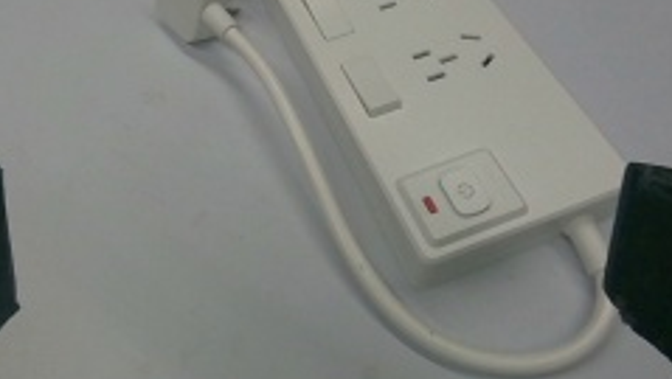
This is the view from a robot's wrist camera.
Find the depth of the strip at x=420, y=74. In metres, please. About 0.255 metres from the camera.
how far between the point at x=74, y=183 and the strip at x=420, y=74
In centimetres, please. Looks like 15.4 centimetres.
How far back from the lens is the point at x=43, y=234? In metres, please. Close to 0.240 metres.
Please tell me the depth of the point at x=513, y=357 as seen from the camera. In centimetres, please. 22.3 centimetres.
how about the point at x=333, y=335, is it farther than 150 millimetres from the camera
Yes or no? yes
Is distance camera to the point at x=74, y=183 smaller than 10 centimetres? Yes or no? no
